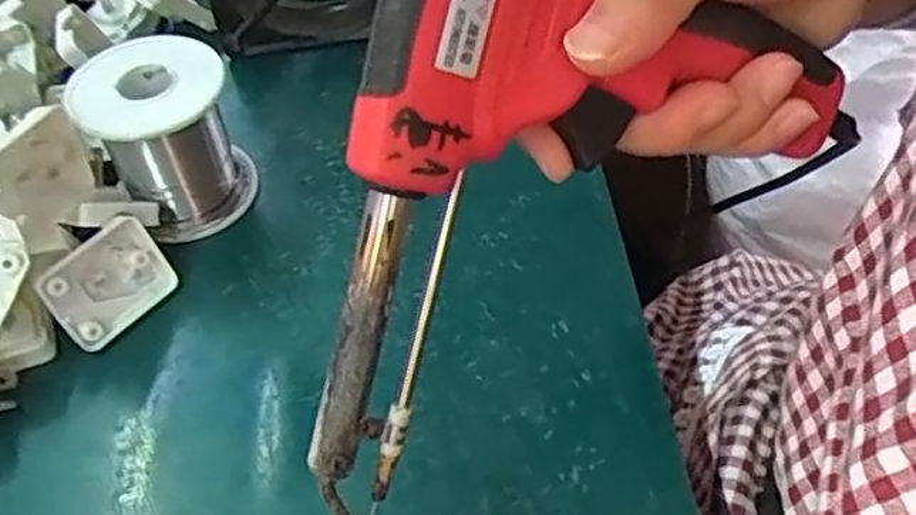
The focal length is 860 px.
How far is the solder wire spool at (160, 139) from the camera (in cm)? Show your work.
Edges: (116, 44), (239, 219)
Actual span ~ 9.6 cm
Apparent span = sqrt((239 - 116)**2 + (219 - 44)**2) = 214 px
Depth = focal length * actual span / apparent span = 860 * 9.6 / 214 = 38.6 cm
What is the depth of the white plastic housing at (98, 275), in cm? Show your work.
Edges: (56, 321), (158, 246)
Actual span ~ 5.2 cm
Apparent span = sqrt((158 - 56)**2 + (321 - 246)**2) = 127 px
Depth = focal length * actual span / apparent span = 860 * 5.2 / 127 = 35.2 cm
